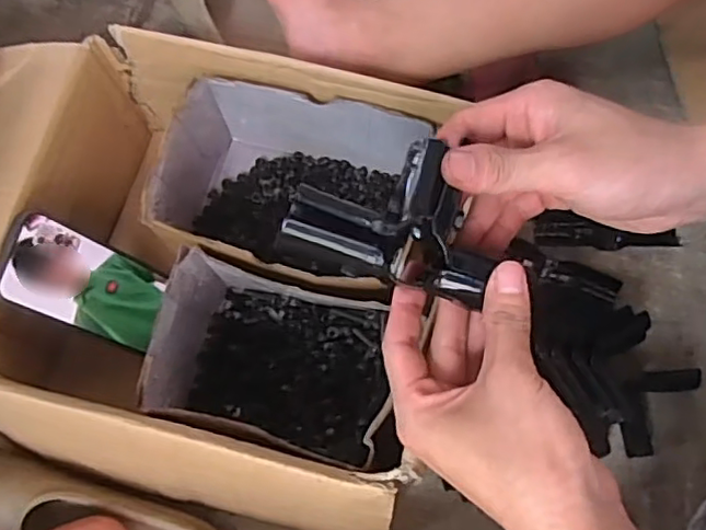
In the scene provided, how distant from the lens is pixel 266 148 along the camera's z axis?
0.635 metres

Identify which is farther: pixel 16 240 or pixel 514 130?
pixel 16 240

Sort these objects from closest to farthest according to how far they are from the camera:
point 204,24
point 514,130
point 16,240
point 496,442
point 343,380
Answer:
1. point 496,442
2. point 514,130
3. point 16,240
4. point 343,380
5. point 204,24

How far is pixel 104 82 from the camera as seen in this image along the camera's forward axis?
1.845ft

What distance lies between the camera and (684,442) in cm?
53.9

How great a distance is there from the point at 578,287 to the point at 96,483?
1.419 feet

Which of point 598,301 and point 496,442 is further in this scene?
point 598,301

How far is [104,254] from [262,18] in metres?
0.291

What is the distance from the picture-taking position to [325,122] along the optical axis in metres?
0.570

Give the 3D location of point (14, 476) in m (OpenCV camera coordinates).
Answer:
(-0.245, 0.154, 0.489)

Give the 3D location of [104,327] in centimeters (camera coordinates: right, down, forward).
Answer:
(-19.6, 5.0, 52.8)

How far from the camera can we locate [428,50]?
54.8 cm

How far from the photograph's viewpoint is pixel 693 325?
57.6cm

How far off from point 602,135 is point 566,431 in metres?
0.138

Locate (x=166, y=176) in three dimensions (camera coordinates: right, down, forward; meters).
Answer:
(-0.150, -0.071, 0.538)

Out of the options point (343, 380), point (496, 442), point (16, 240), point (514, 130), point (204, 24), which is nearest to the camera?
point (496, 442)

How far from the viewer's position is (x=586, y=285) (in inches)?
23.12

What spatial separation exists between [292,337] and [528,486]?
1.001ft

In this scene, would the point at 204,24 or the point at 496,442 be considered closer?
the point at 496,442

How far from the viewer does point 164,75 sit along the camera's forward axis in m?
0.578

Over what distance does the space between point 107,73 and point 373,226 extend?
13.93 inches

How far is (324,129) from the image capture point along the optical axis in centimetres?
58.3

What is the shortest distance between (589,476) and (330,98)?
366 mm
